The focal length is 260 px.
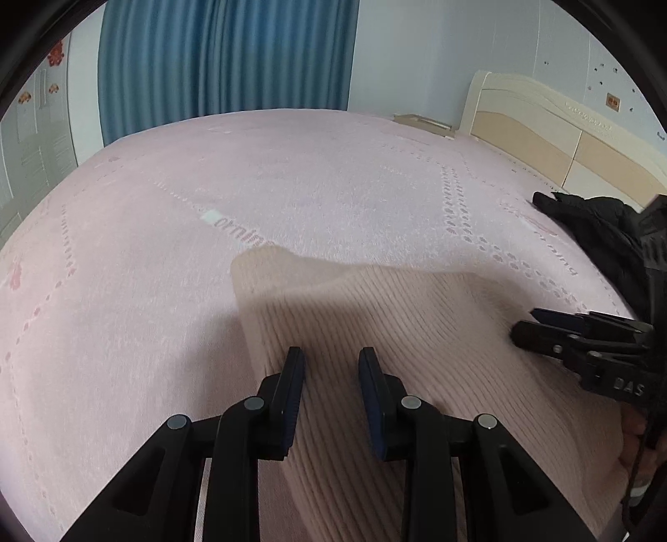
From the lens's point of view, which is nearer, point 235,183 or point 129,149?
point 235,183

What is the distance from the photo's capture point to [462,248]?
30.0 centimetres

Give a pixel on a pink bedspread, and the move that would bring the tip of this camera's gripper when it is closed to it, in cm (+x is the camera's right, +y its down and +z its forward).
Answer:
[292, 176], offset (-6.3, -22.2, 27.0)

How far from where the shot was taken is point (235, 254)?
0.247 metres

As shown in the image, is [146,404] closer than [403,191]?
Yes

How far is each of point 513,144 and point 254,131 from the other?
1.448 m

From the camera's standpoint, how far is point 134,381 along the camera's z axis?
0.140 m

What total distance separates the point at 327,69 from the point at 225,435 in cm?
211.6

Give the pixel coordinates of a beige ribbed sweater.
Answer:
(417, 342)

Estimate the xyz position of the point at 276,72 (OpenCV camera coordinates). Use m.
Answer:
(-0.382, -1.534, 1.322)

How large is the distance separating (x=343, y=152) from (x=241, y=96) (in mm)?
1471

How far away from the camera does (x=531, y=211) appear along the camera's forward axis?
0.493m

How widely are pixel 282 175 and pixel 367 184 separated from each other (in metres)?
0.143

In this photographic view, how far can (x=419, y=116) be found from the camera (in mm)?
1460

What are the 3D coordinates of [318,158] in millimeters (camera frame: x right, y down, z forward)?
(-24, -267, 484)

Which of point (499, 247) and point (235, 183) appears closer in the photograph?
point (499, 247)

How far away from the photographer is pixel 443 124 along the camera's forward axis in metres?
1.356

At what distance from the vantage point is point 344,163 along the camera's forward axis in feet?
1.555

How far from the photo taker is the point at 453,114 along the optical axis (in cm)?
151.1
